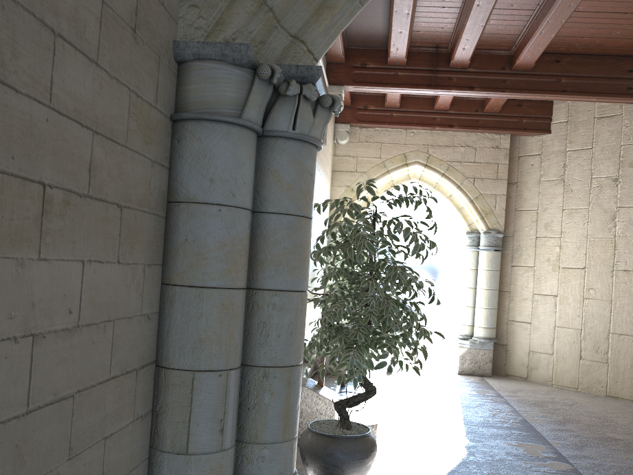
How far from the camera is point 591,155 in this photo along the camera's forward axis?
6.80m

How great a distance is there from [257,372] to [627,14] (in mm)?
4606

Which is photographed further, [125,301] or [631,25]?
[631,25]

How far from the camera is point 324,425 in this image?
3157 mm

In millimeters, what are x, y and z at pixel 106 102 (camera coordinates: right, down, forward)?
(-453, -290, 1335)

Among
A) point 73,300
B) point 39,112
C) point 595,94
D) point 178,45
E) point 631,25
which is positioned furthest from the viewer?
point 595,94

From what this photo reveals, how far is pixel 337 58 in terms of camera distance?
5.87 m

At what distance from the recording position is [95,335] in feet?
4.38

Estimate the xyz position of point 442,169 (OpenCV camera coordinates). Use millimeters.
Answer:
(1535, -829, 7439)

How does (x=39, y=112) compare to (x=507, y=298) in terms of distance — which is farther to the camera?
(x=507, y=298)

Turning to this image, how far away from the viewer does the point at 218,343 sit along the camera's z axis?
1.69 m

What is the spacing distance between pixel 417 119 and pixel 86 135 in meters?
6.46

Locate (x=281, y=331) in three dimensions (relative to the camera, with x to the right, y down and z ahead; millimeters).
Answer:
(-107, 286, 1833)

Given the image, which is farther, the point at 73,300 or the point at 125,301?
the point at 125,301

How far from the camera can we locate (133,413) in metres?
1.57

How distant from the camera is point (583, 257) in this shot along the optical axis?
6.75m

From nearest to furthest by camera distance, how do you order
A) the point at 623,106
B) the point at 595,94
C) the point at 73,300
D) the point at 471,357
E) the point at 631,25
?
1. the point at 73,300
2. the point at 631,25
3. the point at 595,94
4. the point at 623,106
5. the point at 471,357

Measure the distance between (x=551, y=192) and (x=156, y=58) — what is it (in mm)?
6361

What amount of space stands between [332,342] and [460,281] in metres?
6.44

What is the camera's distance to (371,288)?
285 cm

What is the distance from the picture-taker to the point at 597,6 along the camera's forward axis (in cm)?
481

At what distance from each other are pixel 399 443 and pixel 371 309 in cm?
157

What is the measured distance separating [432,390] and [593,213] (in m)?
2.70
